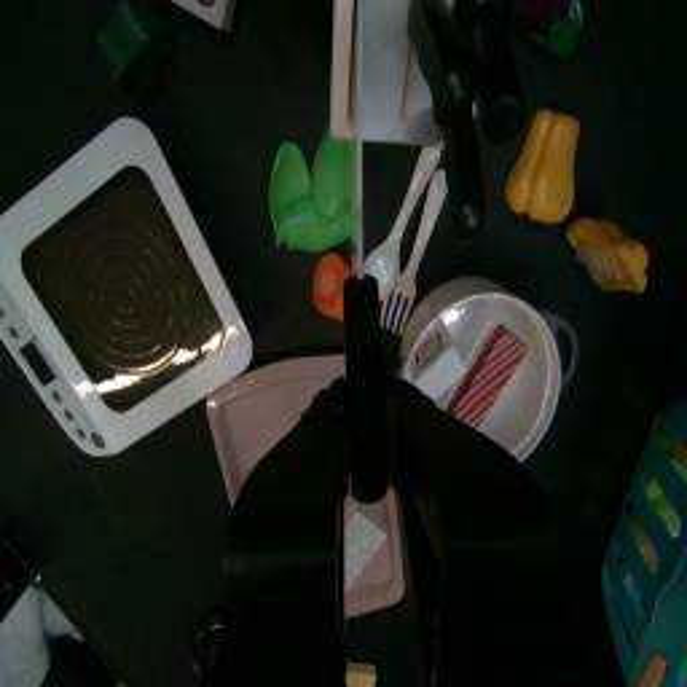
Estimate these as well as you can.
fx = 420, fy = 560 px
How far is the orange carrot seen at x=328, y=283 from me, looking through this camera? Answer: Estimated at 326 millimeters.
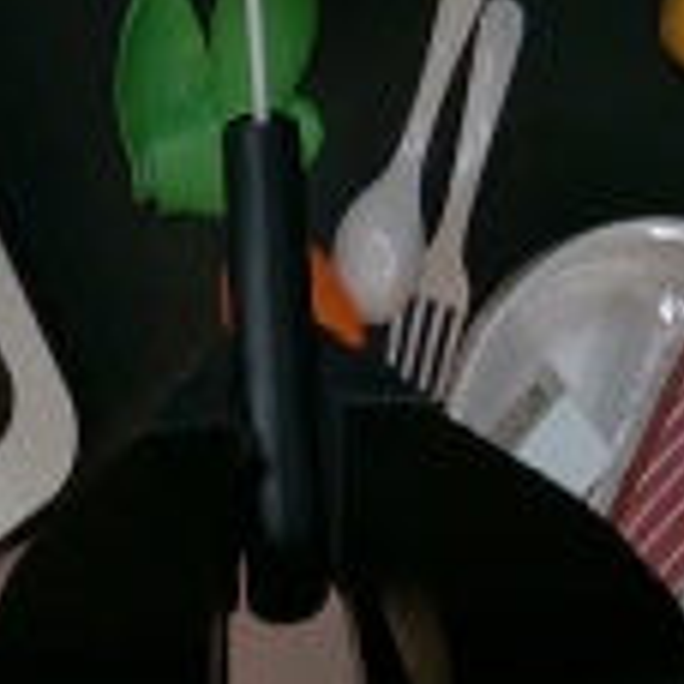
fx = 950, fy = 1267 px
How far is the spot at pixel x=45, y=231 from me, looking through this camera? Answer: Estimated at 329 millimeters.
